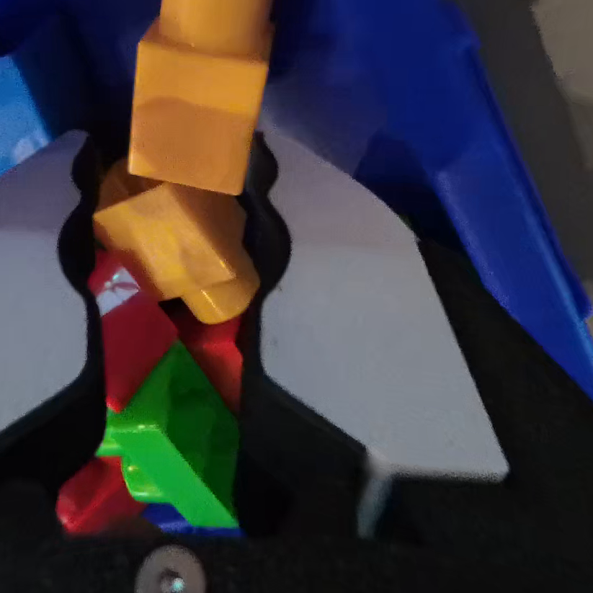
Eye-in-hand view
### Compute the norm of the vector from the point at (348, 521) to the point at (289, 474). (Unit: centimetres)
1.7 cm.

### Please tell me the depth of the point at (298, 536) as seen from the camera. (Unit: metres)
0.062 m.

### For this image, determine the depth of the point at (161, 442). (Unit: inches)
7.1 in.

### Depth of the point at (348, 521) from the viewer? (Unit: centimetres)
6.5 cm.

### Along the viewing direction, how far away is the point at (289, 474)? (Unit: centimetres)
8.0 cm.

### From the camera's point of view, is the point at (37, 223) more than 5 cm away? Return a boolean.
True

